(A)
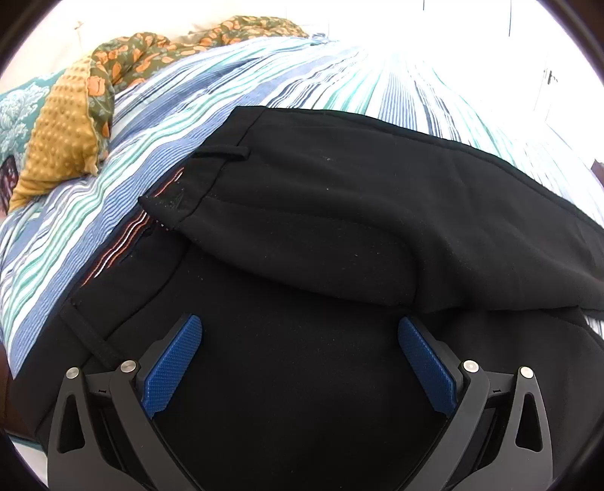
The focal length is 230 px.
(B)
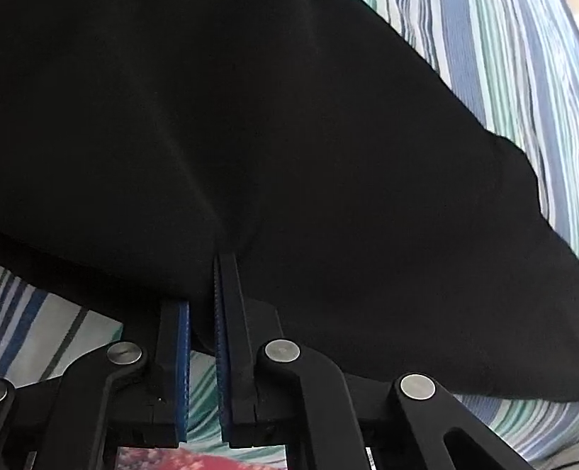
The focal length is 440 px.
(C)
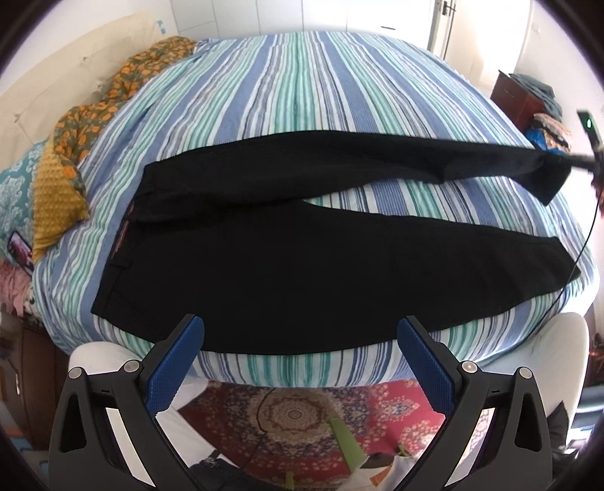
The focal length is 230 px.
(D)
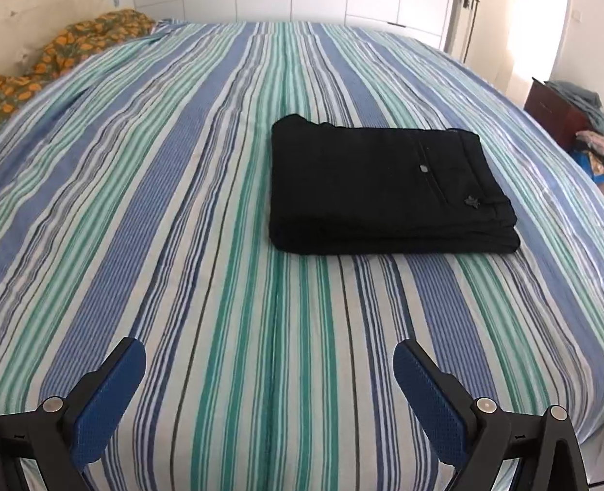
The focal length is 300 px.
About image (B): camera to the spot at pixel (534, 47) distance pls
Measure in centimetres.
52.4 cm
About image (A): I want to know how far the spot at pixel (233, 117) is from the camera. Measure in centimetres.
19.4 cm
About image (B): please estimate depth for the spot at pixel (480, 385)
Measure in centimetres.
22.4 cm
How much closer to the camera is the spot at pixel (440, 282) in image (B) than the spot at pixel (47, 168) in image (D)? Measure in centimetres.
12.8 cm
